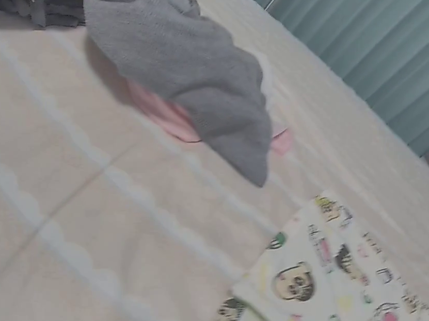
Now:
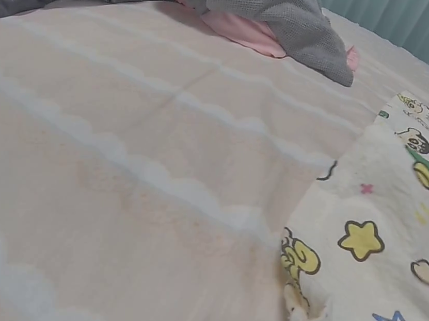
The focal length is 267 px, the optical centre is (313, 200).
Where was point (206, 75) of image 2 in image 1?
[84, 189]
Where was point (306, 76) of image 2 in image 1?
[210, 177]
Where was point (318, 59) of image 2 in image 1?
[233, 152]
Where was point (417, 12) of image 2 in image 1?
[393, 68]
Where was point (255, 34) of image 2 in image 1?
[169, 113]
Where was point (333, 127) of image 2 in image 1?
[205, 269]
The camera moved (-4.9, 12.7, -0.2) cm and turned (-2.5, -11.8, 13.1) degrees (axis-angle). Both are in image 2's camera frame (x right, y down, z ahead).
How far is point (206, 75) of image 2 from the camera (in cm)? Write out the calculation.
In image 1: (84, 189)
Lens distortion: too large to triangulate
Depth by eye ~ 20.7 cm
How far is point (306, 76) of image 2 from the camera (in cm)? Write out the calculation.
In image 1: (210, 177)
Lens distortion: too large to triangulate
Depth by eye ~ 29.7 cm
